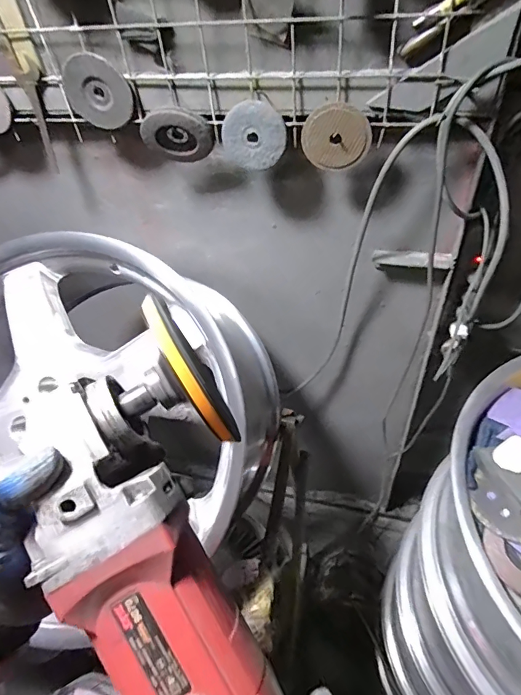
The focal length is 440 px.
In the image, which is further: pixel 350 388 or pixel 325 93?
pixel 350 388

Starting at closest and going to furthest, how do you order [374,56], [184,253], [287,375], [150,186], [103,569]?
[103,569] < [374,56] < [150,186] < [184,253] < [287,375]

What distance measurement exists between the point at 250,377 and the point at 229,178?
33.4cm

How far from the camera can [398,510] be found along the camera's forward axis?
50.25 inches

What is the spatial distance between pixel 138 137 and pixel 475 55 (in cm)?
44.3

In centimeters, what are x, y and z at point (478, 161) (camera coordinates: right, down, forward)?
(28.1, -24.0, 55.6)

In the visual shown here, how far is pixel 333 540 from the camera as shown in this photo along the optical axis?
1305mm

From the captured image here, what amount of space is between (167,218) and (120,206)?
9.0 centimetres

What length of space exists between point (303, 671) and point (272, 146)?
1.134 metres

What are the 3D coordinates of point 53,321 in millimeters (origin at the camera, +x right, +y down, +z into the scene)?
(-280, -36, 597)

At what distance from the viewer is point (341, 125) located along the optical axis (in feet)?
1.755

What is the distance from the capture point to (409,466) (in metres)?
1.231

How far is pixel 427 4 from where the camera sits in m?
0.441

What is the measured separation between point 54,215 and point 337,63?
0.624 m

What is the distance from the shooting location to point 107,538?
26.2 cm

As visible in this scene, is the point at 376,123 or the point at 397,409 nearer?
the point at 376,123

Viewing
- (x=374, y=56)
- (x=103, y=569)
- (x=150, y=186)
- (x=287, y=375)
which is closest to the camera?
(x=103, y=569)

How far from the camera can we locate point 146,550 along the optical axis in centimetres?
26.6

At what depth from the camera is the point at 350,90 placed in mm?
518

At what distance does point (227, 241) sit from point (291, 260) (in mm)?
122

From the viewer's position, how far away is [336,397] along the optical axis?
3.368ft

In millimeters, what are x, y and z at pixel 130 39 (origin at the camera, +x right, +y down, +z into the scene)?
(-160, -379, 527)

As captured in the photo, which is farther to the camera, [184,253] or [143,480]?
[184,253]
